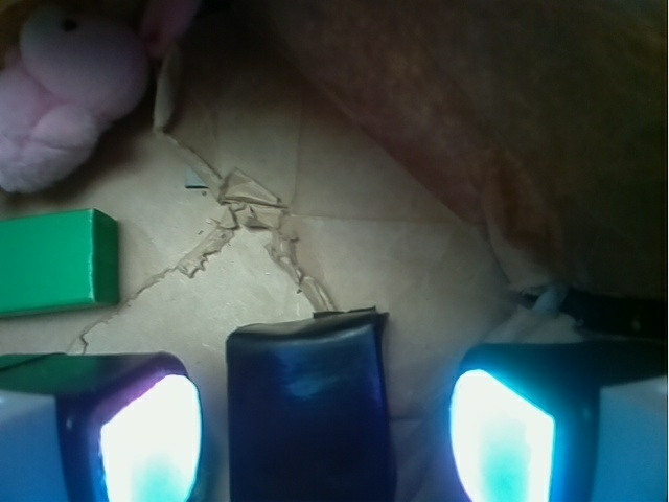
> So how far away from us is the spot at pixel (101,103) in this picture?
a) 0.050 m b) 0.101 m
b
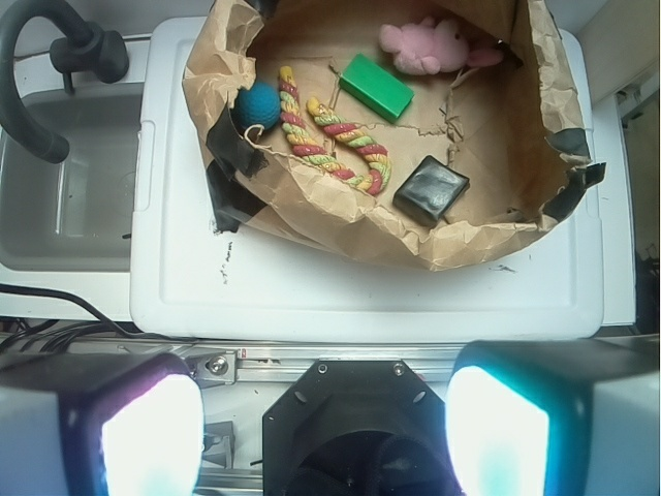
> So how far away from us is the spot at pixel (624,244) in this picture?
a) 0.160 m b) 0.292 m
b
